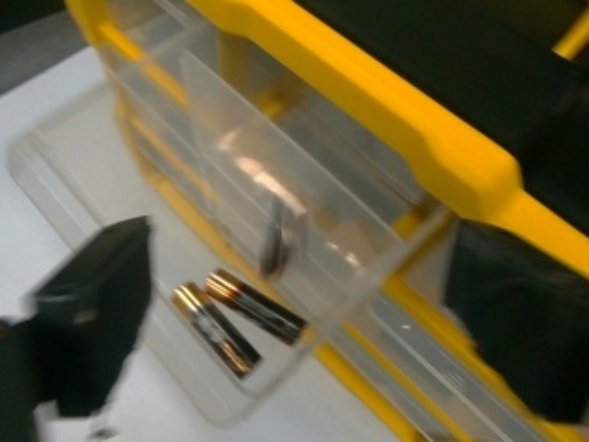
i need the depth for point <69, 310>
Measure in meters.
0.061 m or so.

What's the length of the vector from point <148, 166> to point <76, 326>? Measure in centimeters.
~37.5 cm

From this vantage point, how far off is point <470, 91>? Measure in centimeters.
Looks like 12.0 cm.

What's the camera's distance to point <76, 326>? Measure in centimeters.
Around 6.2 cm.

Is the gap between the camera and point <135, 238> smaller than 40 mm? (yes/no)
No

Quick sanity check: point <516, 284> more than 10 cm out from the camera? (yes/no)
No

